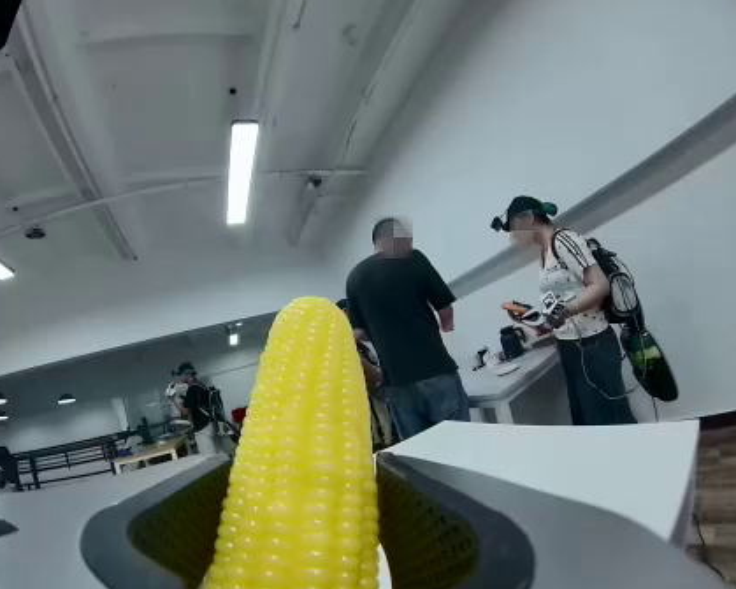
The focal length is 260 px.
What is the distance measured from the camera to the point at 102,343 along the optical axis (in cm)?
219.7

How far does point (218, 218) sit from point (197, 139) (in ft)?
3.945

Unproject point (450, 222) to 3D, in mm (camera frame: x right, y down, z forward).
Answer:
(695, -597, 2242)

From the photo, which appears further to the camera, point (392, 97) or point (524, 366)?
point (392, 97)

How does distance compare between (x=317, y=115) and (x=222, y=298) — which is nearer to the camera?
(x=317, y=115)

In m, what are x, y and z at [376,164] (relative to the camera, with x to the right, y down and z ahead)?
(0.133, -1.391, 2.785)

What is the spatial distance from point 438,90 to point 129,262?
4009mm

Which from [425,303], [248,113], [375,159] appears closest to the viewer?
[425,303]

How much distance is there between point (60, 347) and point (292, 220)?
3631 mm

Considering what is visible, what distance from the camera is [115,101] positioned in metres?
1.204

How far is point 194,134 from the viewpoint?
1.871 m

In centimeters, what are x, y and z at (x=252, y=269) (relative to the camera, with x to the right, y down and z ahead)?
(-162.5, -37.6, 352.9)

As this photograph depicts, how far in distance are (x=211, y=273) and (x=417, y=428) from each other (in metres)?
3.251

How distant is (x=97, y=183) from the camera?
1.653 metres

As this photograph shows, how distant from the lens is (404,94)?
7.179ft

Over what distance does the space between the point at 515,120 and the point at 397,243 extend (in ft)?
4.160

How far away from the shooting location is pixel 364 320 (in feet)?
4.378

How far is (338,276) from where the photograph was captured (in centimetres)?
394.2

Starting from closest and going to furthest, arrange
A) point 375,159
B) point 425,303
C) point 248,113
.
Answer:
1. point 425,303
2. point 248,113
3. point 375,159

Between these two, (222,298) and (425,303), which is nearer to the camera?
(425,303)

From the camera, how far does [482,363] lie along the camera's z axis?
79.38 inches

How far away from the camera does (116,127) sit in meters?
1.384

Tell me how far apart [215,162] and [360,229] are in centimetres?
180.9
